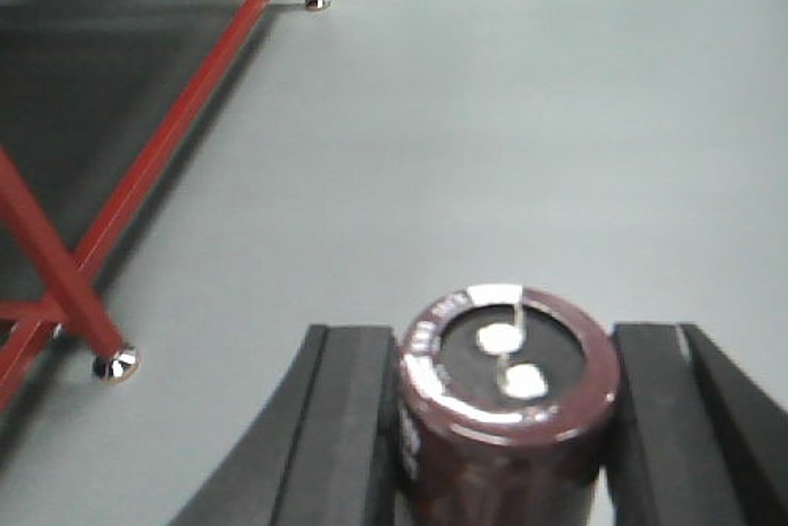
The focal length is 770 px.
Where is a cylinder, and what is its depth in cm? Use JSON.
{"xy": [510, 375], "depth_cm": 11.4}
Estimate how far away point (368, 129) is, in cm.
187.4
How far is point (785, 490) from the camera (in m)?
0.085
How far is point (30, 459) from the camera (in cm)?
126.8
